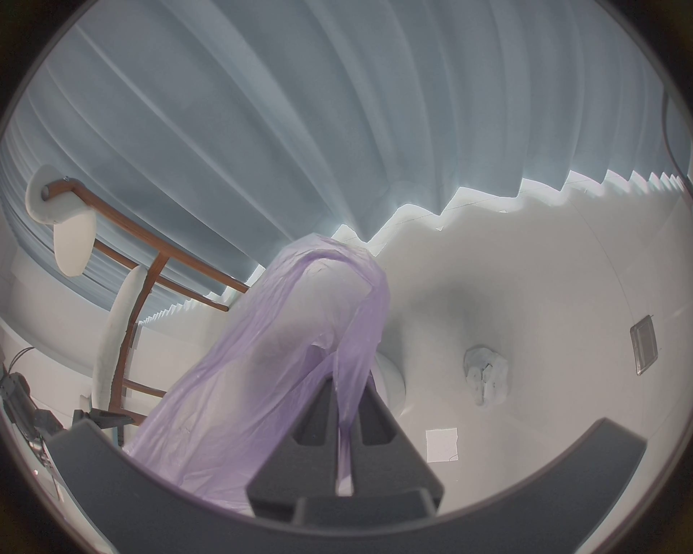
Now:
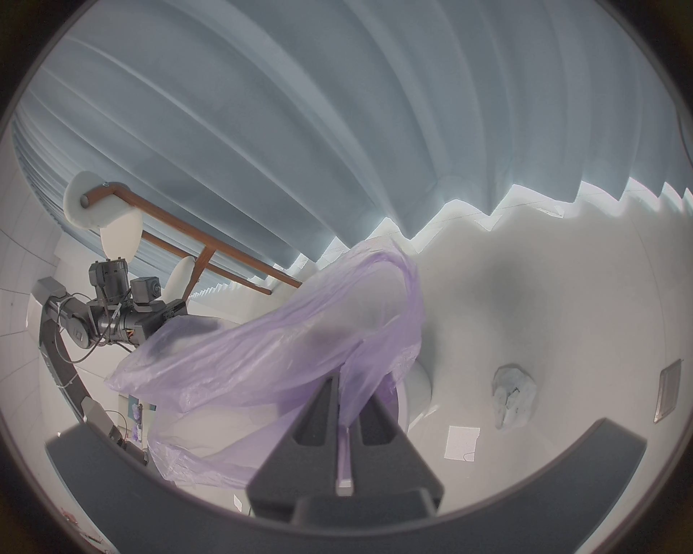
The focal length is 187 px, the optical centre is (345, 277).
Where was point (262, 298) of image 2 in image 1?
[219, 316]
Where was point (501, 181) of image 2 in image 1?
[448, 183]
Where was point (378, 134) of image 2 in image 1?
[335, 141]
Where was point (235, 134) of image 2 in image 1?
[198, 137]
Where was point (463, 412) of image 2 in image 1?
[441, 400]
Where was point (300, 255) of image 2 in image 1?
[258, 267]
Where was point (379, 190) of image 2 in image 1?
[336, 196]
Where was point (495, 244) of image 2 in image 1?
[447, 240]
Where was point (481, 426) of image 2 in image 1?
[462, 411]
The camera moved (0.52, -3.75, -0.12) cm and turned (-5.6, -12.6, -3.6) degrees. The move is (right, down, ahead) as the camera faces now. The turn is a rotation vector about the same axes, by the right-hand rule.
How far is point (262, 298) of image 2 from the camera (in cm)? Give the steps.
In image 1: (219, 316)
Lens distortion: too large to triangulate
Depth by eye ≈ 87.7 cm
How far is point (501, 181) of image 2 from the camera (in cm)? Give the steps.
In image 1: (448, 183)
Lens distortion: too large to triangulate
Depth by eye ≈ 31.7 cm
